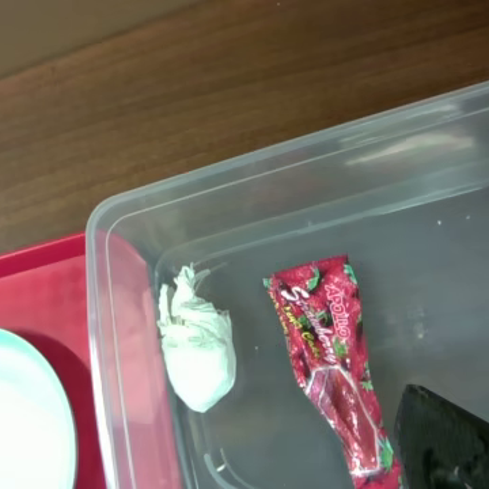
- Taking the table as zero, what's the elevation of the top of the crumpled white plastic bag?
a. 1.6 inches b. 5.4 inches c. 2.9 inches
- a
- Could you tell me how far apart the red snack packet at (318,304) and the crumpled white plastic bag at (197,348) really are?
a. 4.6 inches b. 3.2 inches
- b
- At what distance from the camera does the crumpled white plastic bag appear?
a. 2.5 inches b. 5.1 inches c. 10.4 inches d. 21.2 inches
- c
